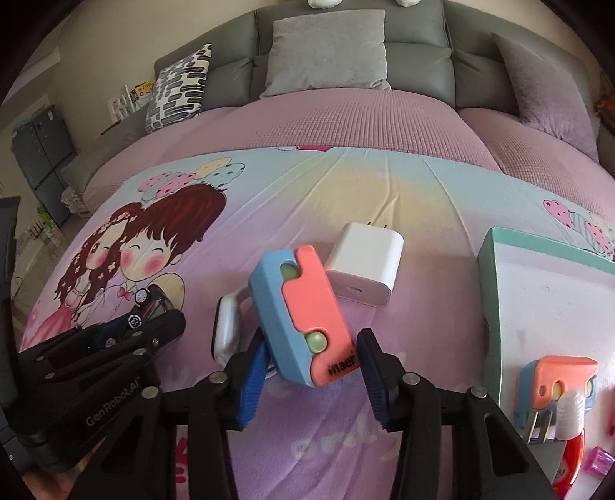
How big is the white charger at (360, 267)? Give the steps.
Real size ≈ 4.9 cm
Opposite edges: (353, 300), (371, 225)
Apparent size = sqrt((371 - 353)^2 + (300 - 225)^2) = 77 px
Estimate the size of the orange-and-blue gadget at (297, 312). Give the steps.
Real size ≈ 6.7 cm
Opposite edges: (273, 251), (326, 383)
Apparent size = sqrt((326 - 273)^2 + (383 - 251)^2) = 142 px
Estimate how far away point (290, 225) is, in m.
0.190
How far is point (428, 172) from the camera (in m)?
0.215
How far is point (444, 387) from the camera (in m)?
0.102
